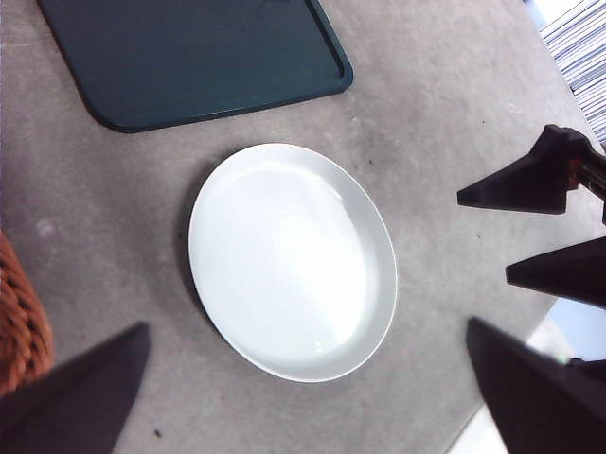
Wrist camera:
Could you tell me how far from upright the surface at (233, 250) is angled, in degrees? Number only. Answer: 87
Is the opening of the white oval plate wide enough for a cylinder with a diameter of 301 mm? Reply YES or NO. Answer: NO.
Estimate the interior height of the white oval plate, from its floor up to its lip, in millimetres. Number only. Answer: 14
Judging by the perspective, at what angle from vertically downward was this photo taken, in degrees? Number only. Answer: 39
